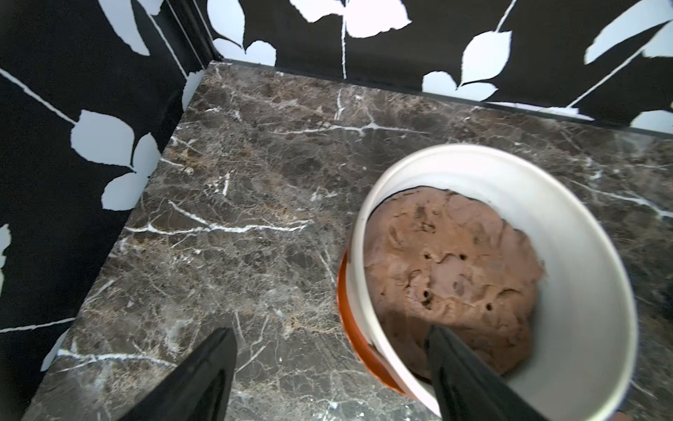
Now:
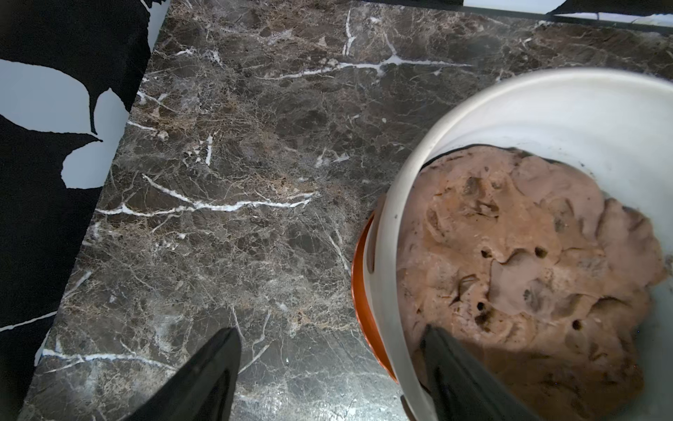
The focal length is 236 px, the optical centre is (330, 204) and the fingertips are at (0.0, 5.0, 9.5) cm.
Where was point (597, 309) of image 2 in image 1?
[501, 296]
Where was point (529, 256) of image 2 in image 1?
[456, 259]
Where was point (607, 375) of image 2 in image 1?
[508, 340]
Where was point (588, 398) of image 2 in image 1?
[498, 357]
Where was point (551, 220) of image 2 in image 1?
[471, 236]
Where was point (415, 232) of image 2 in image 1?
[379, 239]
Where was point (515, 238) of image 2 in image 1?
[446, 246]
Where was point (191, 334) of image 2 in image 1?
[198, 336]
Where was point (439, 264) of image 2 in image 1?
[396, 262]
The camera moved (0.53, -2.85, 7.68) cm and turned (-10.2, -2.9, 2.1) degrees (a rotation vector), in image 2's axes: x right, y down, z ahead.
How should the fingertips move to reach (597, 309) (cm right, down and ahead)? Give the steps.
In image 1: (501, 296)
Lens distortion: small
Without the rotation = (501, 296) rotated by (10.2, 2.9, -2.1) degrees = (513, 246)
Parallax in x = 513 − 597 = -84 px
Pixels from centre = 513 − 330 = 183 px
Depth = (focal length × move right − pixels from centre × move ahead) ÷ parallax = (236 × 0.53 − 183 × 7.68) ÷ (-84) = (125.08 − 1405.44) ÷ (-84) = -1280.36 ÷ (-84) = 15.2 cm
Right of the camera ≈ 17.2 cm
Down from the camera ≈ 6.4 cm
From the fingertips = (right, down, depth) − fingertips = (17.2, 6.4, 15.2) − (0.0, 5.0, 9.5) = (17.2, 1.4, 5.7) cm
Is that point where the fingertips would close? no
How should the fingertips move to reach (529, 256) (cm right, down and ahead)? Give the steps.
In image 1: (456, 259)
Lens distortion: small
Without the rotation = (456, 259) rotated by (10.2, 2.9, -2.1) degrees = (470, 212)
Parallax in x = 470 − 529 = -59 px
Pixels from centre = 470 − 330 = 140 px
Depth = (focal length × move right − pixels from centre × move ahead) ÷ parallax = (236 × 0.53 − 140 × 7.68) ÷ (-59) = (125.08 − 1075.2) ÷ (-59) = -950.12 ÷ (-59) = 16.1 cm
Right of the camera ≈ 13.6 cm
Down from the camera ≈ 3.4 cm
From the fingertips = (right, down, depth) − fingertips = (13.6, 3.4, 16.1) − (0.0, 5.0, 9.5) = (13.6, -1.6, 6.6) cm
Is that point where the fingertips would close? no
